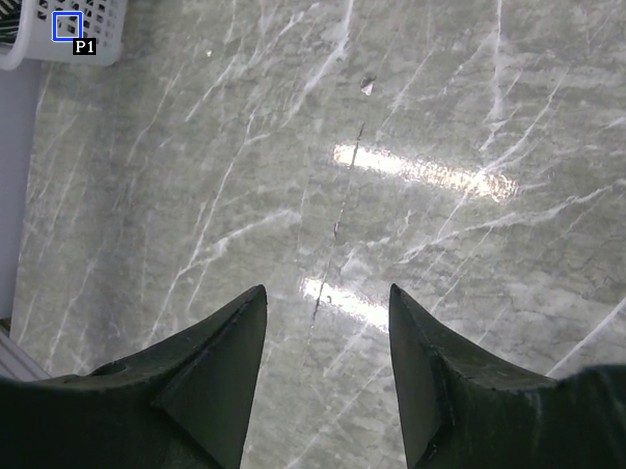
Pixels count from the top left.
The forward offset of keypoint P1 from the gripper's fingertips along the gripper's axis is 32 centimetres.
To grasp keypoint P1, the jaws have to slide left.
